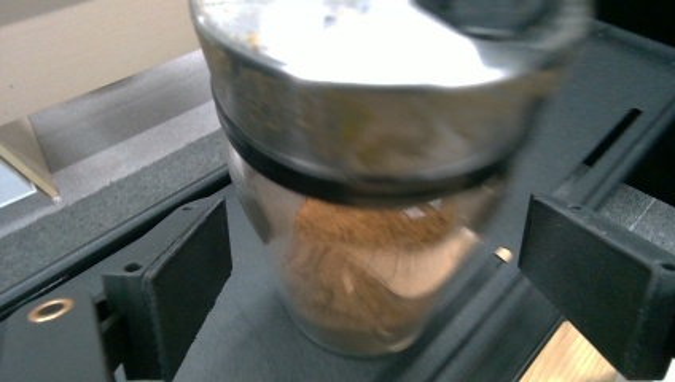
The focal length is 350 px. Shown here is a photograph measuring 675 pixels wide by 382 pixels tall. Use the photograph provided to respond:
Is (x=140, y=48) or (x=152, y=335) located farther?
(x=140, y=48)

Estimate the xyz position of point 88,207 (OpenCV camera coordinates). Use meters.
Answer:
(-0.913, 0.060, 1.255)

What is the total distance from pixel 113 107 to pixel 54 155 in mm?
326

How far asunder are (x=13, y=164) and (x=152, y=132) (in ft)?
1.54

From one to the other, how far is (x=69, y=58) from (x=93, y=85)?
4.71 inches

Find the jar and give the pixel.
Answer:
[358, 311]

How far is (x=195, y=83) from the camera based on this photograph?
1706 mm

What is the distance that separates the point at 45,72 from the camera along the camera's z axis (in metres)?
1.19

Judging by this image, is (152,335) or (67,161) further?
(67,161)

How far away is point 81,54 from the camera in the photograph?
1.23m

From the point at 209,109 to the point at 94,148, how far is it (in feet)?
1.63

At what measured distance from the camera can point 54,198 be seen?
129.3 cm

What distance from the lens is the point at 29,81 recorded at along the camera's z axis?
118.0cm

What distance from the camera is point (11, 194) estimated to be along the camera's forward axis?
49.98 inches

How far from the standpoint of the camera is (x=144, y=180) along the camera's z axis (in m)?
1.32

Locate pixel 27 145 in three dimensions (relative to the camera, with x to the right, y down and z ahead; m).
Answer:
(-1.221, -0.180, 1.350)

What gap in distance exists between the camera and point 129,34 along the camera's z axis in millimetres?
1265

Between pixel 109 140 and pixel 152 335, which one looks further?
pixel 109 140
